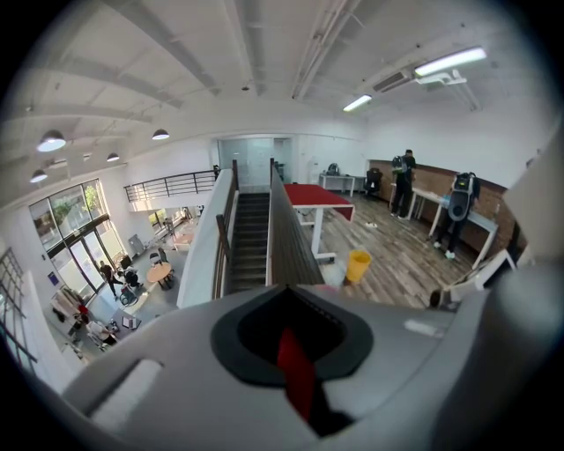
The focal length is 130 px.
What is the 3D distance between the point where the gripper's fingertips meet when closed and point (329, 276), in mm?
1254

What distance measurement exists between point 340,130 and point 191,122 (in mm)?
4938

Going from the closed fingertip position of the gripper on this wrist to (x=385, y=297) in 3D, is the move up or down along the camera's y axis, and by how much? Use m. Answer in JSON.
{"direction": "down", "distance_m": 0.594}

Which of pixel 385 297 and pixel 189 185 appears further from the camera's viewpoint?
pixel 189 185

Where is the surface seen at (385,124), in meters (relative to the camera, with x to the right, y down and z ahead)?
(3.082, -2.925, 2.831)

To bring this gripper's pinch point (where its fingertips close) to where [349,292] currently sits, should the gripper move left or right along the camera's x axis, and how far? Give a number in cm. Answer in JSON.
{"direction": "right", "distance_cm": 56.1}

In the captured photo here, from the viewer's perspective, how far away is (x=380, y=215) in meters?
2.518

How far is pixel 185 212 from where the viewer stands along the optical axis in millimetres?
7219

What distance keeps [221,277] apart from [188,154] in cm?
399.7

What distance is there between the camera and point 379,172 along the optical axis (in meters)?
3.170

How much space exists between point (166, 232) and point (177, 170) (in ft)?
13.338

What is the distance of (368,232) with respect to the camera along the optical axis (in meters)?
1.880

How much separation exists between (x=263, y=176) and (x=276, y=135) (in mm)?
1661

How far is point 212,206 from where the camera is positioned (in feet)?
8.285

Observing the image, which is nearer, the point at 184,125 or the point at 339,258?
the point at 339,258

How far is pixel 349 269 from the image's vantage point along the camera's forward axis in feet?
3.578

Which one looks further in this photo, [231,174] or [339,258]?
[231,174]

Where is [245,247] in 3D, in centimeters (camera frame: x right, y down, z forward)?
(-95.6, 64.8, 330.6)

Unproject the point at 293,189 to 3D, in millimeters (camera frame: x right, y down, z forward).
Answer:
(125, -389, 1567)

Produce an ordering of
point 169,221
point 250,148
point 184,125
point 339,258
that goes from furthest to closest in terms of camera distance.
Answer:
point 169,221 → point 250,148 → point 184,125 → point 339,258

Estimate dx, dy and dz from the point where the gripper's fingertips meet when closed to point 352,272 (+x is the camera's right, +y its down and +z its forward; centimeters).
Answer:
(61.3, 40.1, 95.6)

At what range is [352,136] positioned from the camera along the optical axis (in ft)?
12.645

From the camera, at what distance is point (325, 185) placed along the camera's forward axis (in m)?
4.308

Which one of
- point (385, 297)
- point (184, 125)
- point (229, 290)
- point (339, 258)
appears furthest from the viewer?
point (184, 125)

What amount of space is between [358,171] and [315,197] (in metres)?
4.260

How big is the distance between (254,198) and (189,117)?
354.2 centimetres

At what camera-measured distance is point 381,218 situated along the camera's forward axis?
2354 millimetres
